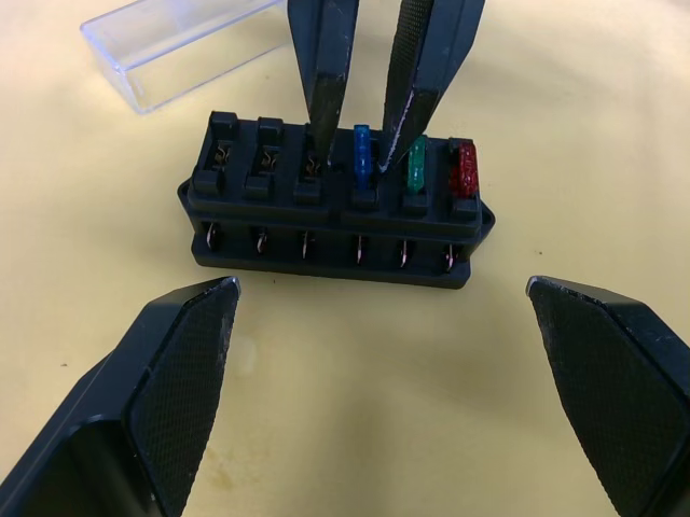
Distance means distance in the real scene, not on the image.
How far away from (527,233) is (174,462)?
0.133m

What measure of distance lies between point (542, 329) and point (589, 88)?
0.498 feet

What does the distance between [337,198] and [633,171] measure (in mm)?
128

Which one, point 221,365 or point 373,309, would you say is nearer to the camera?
point 221,365

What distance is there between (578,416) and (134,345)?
3.17 inches

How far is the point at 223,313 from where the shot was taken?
0.091 meters

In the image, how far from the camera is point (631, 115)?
18.7 centimetres

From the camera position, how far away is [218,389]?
0.086 metres

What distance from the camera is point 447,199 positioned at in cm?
12.5

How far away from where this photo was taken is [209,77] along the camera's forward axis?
183 millimetres

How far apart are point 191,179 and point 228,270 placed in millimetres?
33

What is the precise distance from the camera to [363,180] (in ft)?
0.405

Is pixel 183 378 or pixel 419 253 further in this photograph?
pixel 419 253

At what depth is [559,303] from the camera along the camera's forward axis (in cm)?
8.9

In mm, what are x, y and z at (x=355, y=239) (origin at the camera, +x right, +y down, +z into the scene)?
(3, -5, 131)

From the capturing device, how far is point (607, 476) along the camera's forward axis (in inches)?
2.79

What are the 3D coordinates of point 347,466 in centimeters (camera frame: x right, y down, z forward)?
(0.0, 5.7, 11.2)

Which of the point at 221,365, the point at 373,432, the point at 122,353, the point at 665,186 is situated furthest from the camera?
the point at 665,186

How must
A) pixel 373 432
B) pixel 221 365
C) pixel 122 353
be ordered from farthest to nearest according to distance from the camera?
pixel 373 432
pixel 221 365
pixel 122 353

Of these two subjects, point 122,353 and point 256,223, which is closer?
point 122,353

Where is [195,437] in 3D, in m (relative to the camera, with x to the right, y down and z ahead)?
(-0.026, 0.032, 0.073)

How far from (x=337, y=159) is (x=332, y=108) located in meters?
0.024

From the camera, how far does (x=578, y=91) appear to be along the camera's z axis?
0.631 ft
